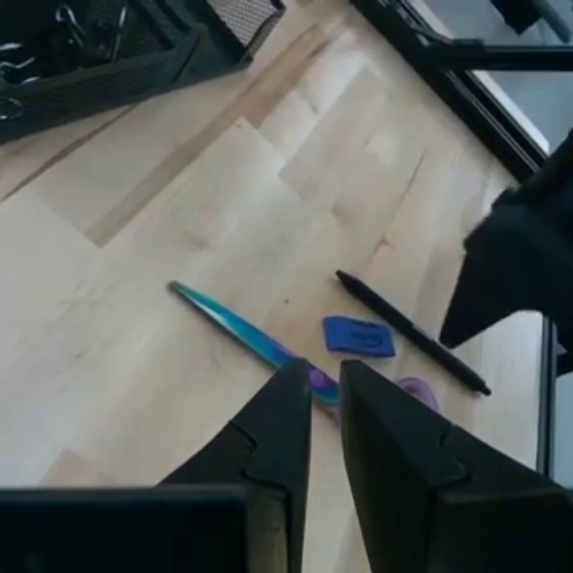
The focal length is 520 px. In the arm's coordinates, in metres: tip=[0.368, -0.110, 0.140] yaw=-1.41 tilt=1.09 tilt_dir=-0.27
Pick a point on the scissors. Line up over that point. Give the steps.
Scissors: pixel (263, 344)
Spot straight below the gripper: (88, 490)
Offset right in the image ≈ 0.073 m
Offset up in the image ≈ 0.082 m
Image right, in the arm's axes = (cos(yaw), sin(yaw)) = (cos(-1.41), sin(-1.41)) = (0.160, -0.987)
Image up, in the arm's axes = (-sin(yaw), cos(yaw)) = (0.987, 0.160)
Move = offset right × image right + offset up × image up = 0.073 × (0.160, -0.987) + 0.082 × (0.987, 0.160) = (0.093, -0.059) m
Goal = tip + move = (0.368, -0.110) + (0.093, -0.059) = (0.461, -0.169) m
Distance to move = √(0.093² + (-0.059)²) = 0.110 m
Already lined up (within 0.02 m)? 0.110 ≥ 0.02, so no
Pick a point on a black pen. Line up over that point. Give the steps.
Black pen: pixel (358, 288)
Spot straight below the gripper: (88, 490)
Offset right in the image ≈ 0.141 m
Offset up in the image ≈ 0.141 m
Image right, in the arm's axes = (cos(yaw), sin(yaw)) = (cos(-1.41), sin(-1.41)) = (0.160, -0.987)
Image up, in the arm's axes = (-sin(yaw), cos(yaw)) = (0.987, 0.160)
Move = offset right × image right + offset up × image up = 0.141 × (0.160, -0.987) + 0.141 × (0.987, 0.160) = (0.162, -0.117) m
Goal = tip + move = (0.368, -0.110) + (0.162, -0.117) = (0.530, -0.227) m
Distance to move = √(0.162² + (-0.117)²) = 0.200 m
Already lined up (within 0.02 m)? 0.200 ≥ 0.02, so no
